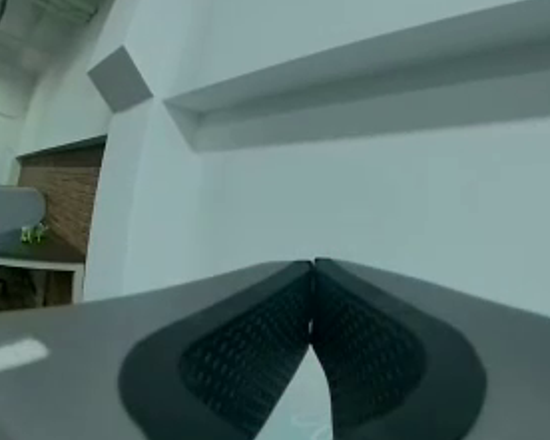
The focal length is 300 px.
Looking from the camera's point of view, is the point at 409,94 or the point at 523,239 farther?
the point at 409,94

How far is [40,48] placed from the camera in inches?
138.50

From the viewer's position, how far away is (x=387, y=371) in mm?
81

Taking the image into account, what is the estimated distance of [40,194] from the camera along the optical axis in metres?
2.792

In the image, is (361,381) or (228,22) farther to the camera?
(228,22)

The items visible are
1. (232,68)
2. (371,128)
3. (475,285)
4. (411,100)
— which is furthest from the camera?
(232,68)

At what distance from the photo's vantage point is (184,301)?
9.0 centimetres

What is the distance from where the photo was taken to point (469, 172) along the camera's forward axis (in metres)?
0.500

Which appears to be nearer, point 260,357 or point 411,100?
point 260,357

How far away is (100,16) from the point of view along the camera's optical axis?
6.937 ft

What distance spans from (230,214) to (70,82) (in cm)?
239.7

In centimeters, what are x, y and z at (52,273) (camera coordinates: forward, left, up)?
(222.1, 171.0, -51.9)

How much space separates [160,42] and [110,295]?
863 millimetres

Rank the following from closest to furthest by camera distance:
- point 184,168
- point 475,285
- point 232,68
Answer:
point 475,285 → point 232,68 → point 184,168

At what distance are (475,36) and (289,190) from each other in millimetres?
554

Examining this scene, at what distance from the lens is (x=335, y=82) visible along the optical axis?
69.1cm

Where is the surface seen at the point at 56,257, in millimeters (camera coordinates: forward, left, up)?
(1609, 1216, -284)

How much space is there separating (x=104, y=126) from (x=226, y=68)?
1.017 meters

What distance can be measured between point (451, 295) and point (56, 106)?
330.1cm

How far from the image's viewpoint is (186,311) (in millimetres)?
84

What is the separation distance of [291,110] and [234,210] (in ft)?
1.103

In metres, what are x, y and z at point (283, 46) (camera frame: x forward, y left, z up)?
(0.600, -0.013, 0.386)

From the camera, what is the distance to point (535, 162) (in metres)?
0.421
